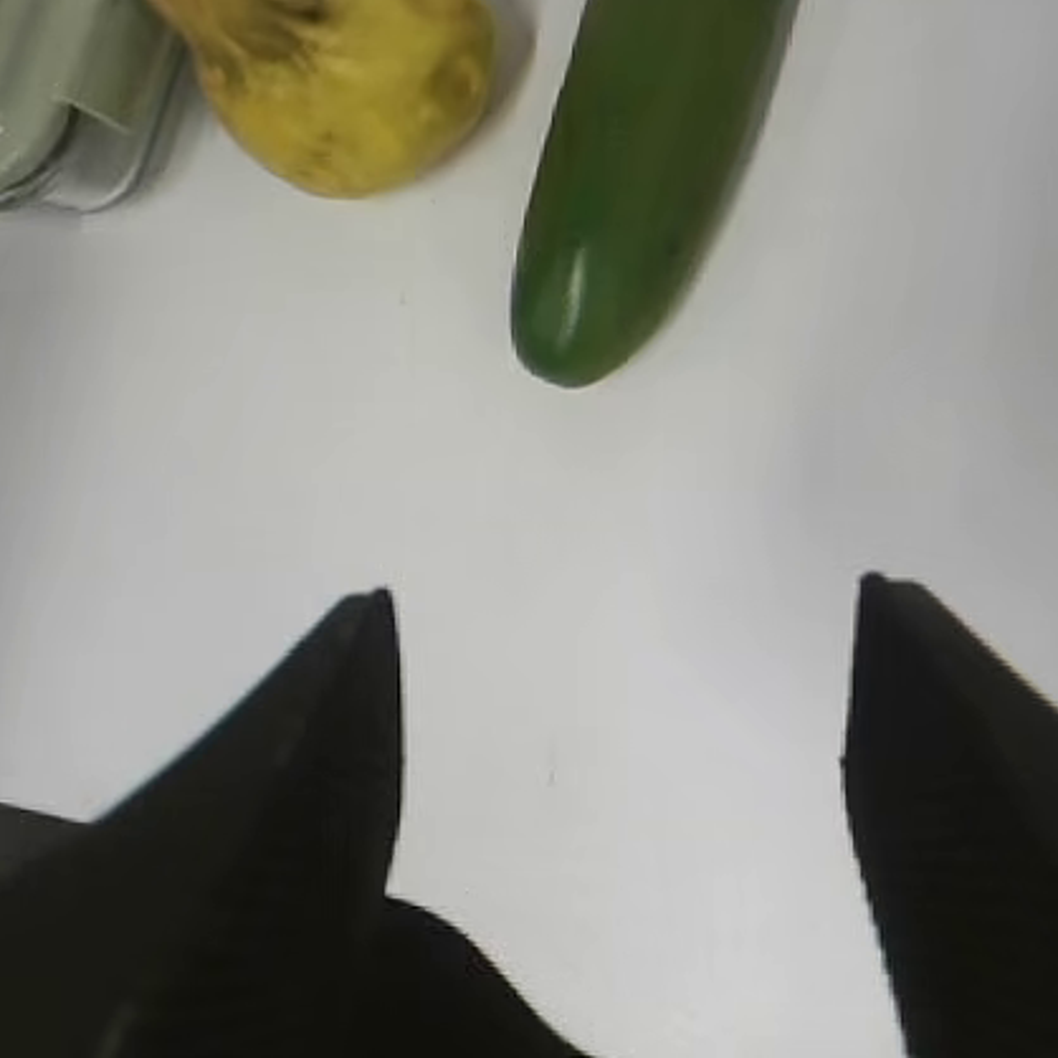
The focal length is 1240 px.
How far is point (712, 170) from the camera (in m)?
0.299
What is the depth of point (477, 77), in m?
0.311
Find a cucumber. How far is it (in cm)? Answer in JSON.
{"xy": [666, 97], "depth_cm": 29.2}
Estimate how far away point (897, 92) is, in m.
0.316
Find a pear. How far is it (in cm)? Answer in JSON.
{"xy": [337, 56], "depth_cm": 29.0}
